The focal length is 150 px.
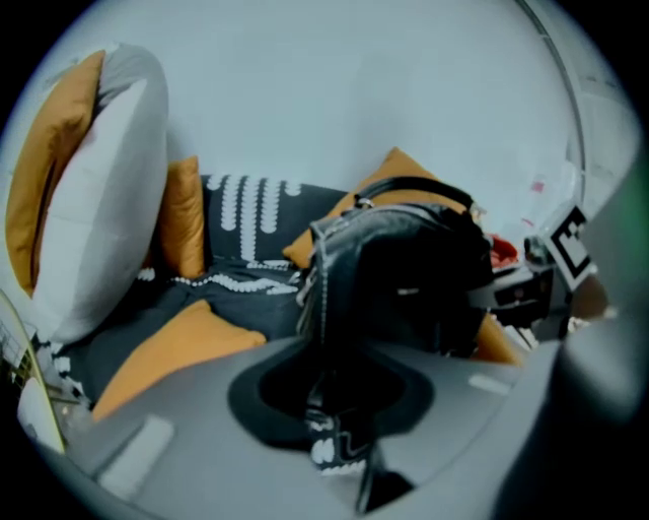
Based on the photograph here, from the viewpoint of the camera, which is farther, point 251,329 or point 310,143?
point 310,143

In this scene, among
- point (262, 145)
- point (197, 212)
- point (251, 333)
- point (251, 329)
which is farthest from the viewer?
point (262, 145)

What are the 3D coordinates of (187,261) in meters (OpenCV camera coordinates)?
(-0.408, 0.003, 0.362)

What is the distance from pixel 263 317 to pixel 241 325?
0.05 meters

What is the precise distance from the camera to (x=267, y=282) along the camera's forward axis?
41.9 cm

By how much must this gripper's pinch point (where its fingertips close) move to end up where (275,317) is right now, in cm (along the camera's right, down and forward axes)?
(-13.1, 8.6, 24.4)

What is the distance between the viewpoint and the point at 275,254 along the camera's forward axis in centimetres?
50.4

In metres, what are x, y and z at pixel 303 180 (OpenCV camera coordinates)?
(-0.073, -0.271, 0.480)

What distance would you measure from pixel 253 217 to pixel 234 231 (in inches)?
3.05

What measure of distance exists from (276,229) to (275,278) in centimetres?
15.8

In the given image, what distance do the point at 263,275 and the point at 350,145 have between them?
0.50 meters

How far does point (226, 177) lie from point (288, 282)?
0.40 meters

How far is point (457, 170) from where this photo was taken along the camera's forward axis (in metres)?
0.48

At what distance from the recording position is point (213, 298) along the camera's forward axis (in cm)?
35.0

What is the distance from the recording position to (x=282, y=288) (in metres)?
0.42

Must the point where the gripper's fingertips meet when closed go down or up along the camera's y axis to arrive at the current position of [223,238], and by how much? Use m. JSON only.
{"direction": "up", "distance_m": 0.128}

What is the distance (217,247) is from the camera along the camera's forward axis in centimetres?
46.6

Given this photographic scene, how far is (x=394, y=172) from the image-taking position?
0.40 m

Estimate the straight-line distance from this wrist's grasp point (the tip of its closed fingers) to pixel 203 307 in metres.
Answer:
0.31

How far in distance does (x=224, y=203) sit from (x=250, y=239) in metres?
0.14

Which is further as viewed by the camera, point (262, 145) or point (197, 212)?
point (262, 145)

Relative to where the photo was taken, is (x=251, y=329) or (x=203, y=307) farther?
(x=251, y=329)

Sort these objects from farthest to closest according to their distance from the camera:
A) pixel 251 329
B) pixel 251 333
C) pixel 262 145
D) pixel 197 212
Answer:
pixel 262 145
pixel 197 212
pixel 251 329
pixel 251 333

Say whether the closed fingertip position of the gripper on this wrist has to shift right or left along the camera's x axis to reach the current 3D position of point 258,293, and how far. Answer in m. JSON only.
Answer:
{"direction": "left", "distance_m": 0.190}

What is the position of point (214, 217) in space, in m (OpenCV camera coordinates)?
(-0.360, -0.138, 0.425)

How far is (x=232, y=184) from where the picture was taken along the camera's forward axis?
16.21 inches

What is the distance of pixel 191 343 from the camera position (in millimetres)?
179
